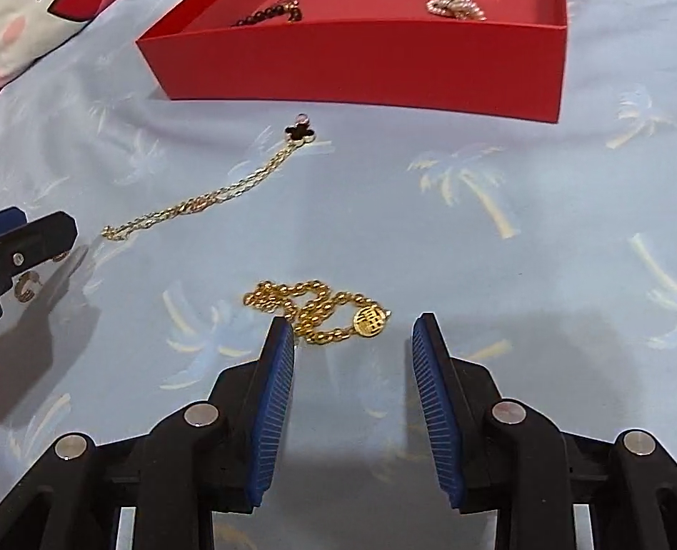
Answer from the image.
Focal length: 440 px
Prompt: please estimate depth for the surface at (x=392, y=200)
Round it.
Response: 17cm.

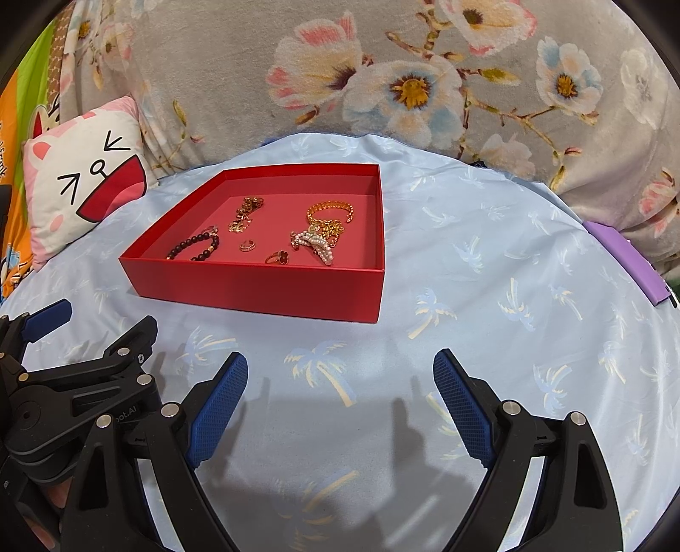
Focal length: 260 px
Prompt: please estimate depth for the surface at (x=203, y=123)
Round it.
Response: 42cm.

